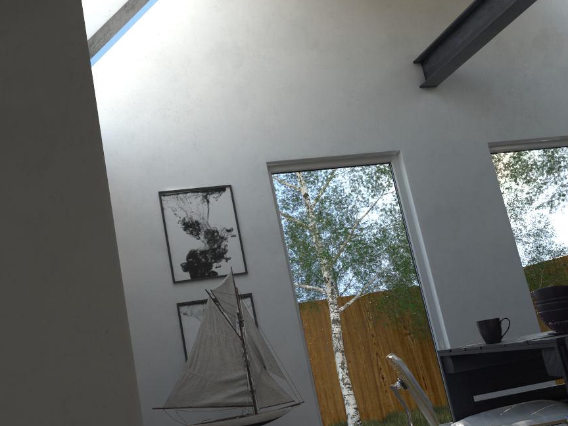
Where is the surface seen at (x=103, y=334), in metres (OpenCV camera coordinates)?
(-0.49, 0.33, 1.49)

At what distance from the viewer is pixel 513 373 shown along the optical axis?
3.07 meters

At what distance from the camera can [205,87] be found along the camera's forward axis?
12.6 feet

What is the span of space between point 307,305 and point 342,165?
3.30ft

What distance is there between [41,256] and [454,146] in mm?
3422

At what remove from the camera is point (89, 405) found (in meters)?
1.42

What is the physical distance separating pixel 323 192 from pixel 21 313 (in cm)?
275

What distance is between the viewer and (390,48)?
439cm

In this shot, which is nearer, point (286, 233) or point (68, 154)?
point (68, 154)

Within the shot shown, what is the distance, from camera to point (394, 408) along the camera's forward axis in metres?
3.70

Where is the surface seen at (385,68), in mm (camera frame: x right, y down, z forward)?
(715, -1024, 4327)

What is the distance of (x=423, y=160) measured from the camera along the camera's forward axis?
420 cm

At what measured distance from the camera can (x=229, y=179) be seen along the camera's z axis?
145 inches

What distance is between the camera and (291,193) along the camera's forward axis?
3908mm

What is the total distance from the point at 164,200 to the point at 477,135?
2.33m

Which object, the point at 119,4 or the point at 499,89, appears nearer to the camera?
the point at 119,4

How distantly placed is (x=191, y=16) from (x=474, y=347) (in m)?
2.73

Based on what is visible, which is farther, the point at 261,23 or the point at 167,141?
the point at 261,23

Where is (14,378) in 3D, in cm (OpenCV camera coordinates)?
(-70, 43, 138)

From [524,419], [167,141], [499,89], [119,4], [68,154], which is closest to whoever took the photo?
[68,154]

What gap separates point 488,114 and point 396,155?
81cm

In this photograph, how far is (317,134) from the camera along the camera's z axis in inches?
157

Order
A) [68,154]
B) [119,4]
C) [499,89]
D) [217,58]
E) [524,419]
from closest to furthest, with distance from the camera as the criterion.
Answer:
[68,154] < [524,419] < [119,4] < [217,58] < [499,89]
